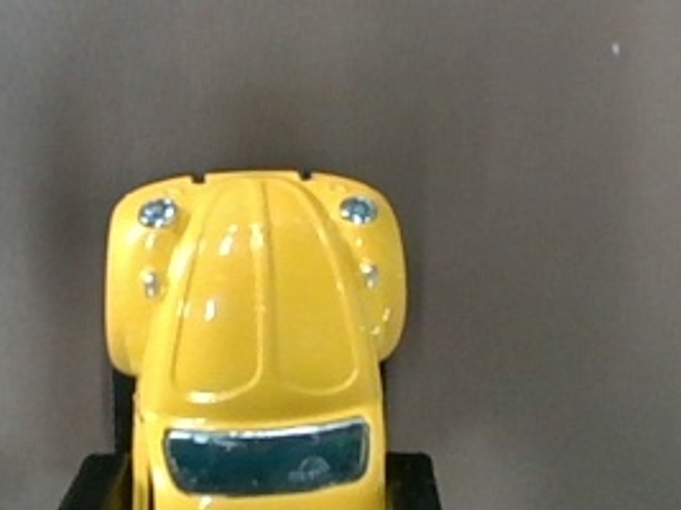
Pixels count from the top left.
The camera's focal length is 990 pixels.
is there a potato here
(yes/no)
No.
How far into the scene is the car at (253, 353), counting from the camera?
13.3 centimetres.
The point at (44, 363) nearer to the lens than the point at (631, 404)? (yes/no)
Yes.
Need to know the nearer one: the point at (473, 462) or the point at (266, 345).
The point at (266, 345).
